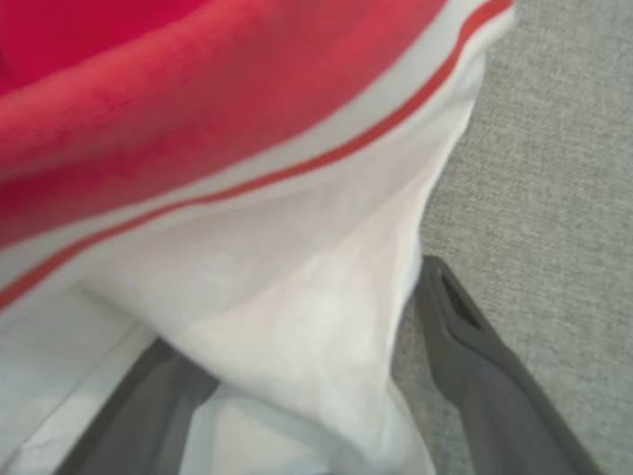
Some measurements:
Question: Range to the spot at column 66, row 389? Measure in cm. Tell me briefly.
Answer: Depth: 8.5 centimeters.

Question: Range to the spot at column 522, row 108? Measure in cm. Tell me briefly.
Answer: Depth: 11.6 centimeters.

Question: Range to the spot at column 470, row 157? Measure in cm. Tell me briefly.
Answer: Depth: 11.0 centimeters.

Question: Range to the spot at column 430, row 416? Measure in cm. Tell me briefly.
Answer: Depth: 9.3 centimeters.

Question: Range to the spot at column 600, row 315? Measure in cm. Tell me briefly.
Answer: Depth: 10.1 centimeters.

